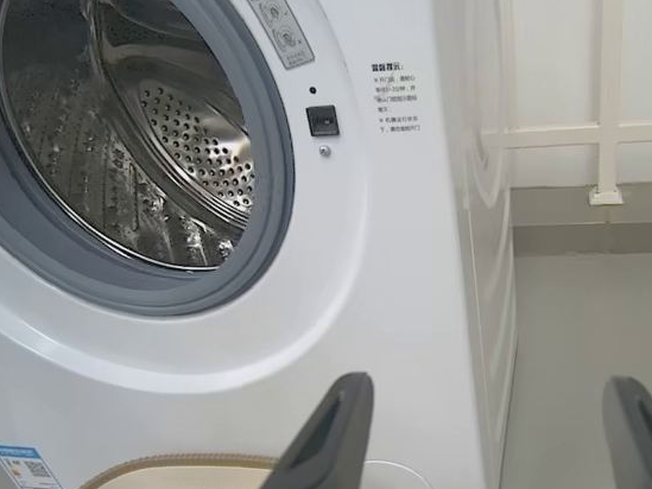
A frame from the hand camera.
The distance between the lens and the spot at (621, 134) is 1.059 m.
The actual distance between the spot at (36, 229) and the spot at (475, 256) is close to 0.395 m.
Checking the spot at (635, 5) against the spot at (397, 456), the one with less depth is the spot at (397, 456).
